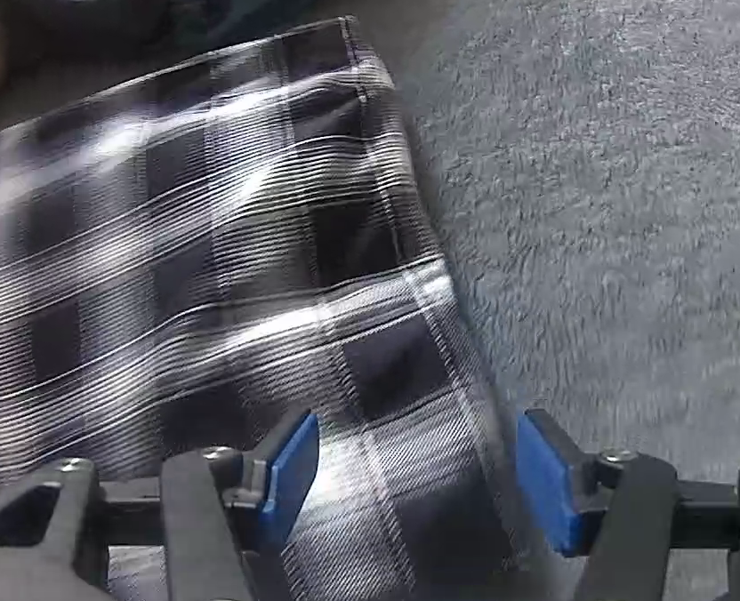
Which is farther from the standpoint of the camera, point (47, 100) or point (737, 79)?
point (47, 100)

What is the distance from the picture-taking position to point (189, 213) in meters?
0.248

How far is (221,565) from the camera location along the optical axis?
0.232ft

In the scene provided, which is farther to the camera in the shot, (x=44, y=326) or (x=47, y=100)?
(x=47, y=100)

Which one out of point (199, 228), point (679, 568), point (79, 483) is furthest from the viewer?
point (199, 228)

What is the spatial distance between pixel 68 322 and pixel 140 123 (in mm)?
98

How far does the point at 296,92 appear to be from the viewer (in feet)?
0.884

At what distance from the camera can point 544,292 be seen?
0.764 ft

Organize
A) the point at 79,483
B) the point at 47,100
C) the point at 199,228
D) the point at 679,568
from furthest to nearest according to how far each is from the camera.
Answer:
the point at 47,100 > the point at 199,228 > the point at 679,568 > the point at 79,483

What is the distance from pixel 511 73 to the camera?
0.950ft

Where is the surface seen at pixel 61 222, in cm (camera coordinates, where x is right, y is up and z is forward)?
(-13.3, 3.2, 26.4)

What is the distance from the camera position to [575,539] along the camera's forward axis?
90 millimetres

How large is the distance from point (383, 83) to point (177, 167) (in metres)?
0.093

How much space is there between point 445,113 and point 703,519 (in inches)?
9.25

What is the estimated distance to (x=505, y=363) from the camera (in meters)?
0.225

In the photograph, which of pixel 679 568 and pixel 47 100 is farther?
pixel 47 100

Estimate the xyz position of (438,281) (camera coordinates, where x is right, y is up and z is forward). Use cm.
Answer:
(2.3, 0.6, 22.5)

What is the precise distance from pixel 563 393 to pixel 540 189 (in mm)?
86

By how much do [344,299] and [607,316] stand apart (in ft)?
0.298

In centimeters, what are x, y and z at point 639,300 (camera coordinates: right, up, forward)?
(9.4, 0.0, 22.1)

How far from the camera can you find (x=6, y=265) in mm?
260

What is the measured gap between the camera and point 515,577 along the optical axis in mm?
177

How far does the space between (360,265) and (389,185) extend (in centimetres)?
3.5
